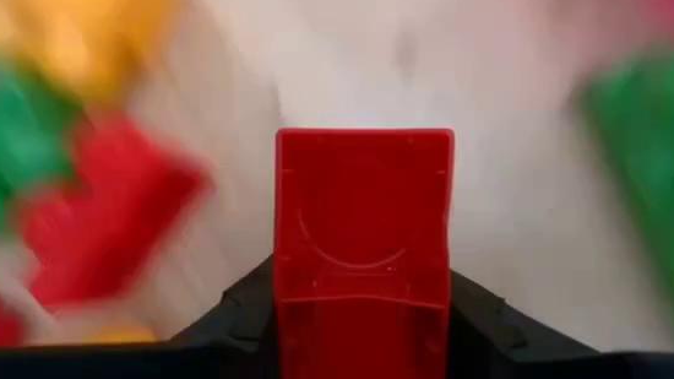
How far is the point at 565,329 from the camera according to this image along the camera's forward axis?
0.143 metres

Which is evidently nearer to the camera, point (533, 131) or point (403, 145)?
point (403, 145)

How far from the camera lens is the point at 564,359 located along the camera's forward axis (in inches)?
1.81

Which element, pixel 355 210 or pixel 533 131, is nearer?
pixel 355 210

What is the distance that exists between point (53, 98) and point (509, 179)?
16.7 cm

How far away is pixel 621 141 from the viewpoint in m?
0.126

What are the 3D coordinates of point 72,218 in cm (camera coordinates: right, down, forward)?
(-8.6, 1.0, 12.4)

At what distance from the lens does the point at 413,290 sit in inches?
2.86

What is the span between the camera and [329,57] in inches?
6.01

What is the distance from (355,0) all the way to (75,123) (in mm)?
115

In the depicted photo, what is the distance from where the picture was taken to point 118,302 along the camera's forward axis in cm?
15.2

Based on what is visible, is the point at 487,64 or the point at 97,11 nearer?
the point at 97,11

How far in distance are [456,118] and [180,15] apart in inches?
4.57

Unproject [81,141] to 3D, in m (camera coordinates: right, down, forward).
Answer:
(-0.090, -0.017, 0.134)

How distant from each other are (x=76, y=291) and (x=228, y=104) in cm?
8.5

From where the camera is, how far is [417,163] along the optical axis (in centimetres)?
7.3

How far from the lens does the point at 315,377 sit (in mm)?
73

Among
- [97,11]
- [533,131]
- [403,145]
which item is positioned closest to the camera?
[403,145]

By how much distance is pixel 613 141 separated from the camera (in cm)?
14.5

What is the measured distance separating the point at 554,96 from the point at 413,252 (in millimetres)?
108

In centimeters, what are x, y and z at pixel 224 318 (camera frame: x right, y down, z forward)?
(-1.9, 2.1, 6.5)

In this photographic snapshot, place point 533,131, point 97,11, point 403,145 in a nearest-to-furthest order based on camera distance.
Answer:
1. point 403,145
2. point 97,11
3. point 533,131

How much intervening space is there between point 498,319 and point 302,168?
0.043 metres
